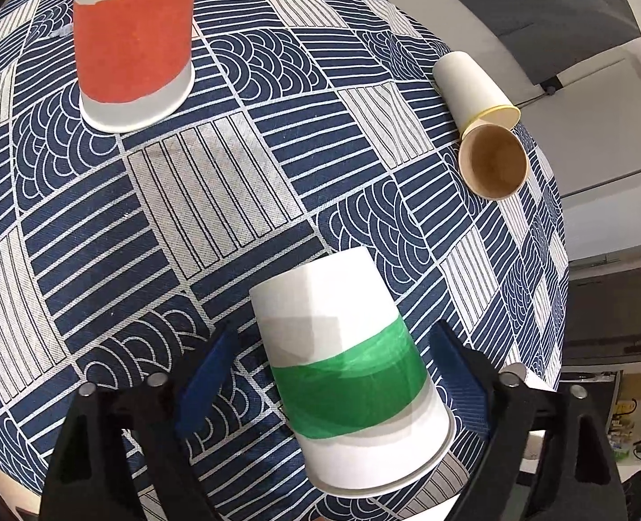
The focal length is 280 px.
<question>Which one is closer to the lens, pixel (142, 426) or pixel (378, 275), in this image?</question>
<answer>Pixel (142, 426).</answer>
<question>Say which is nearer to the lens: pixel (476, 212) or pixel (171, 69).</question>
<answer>Pixel (171, 69).</answer>
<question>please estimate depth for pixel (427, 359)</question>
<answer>17.6 centimetres.</answer>
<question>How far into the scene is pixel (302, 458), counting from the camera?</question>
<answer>12.7 centimetres.</answer>
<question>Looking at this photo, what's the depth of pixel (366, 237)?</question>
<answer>16.7 centimetres.</answer>
